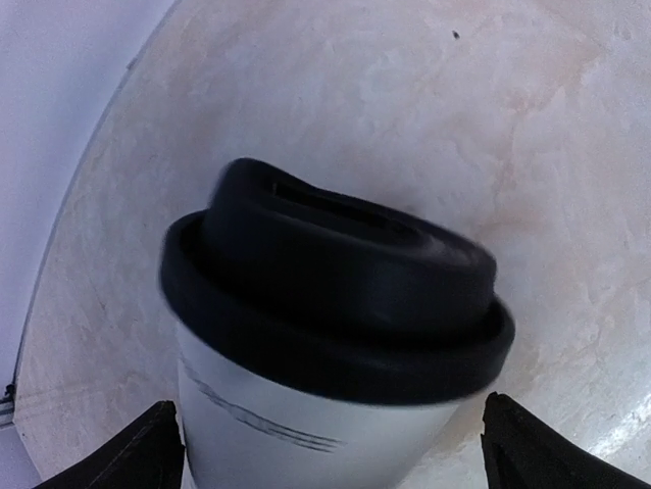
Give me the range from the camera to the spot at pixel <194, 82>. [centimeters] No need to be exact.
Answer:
18 cm
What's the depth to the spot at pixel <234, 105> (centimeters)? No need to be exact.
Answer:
16 cm
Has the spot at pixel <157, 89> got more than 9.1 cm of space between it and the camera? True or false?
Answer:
true
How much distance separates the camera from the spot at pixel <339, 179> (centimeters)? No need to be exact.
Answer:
14 cm
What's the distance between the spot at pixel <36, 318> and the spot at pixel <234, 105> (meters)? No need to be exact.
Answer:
0.29 m
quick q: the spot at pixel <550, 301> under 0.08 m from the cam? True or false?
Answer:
false
